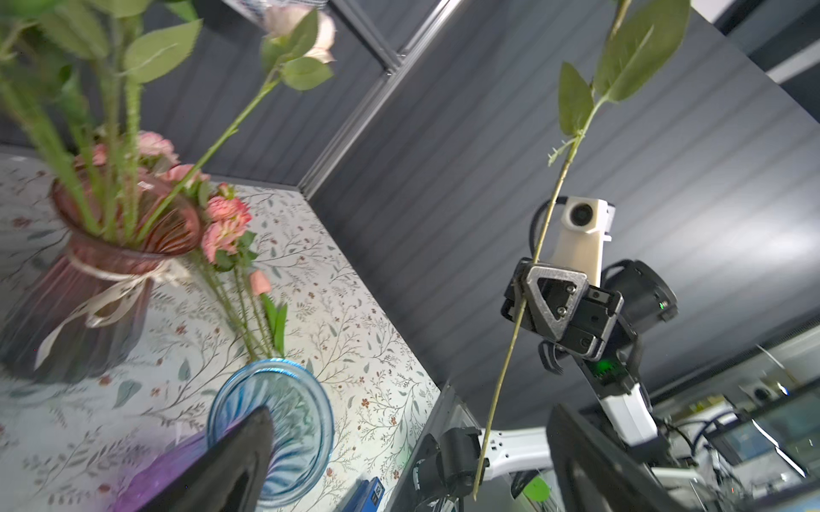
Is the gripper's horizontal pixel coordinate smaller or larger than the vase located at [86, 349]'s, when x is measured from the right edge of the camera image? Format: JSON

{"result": "smaller"}

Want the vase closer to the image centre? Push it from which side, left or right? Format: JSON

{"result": "left"}

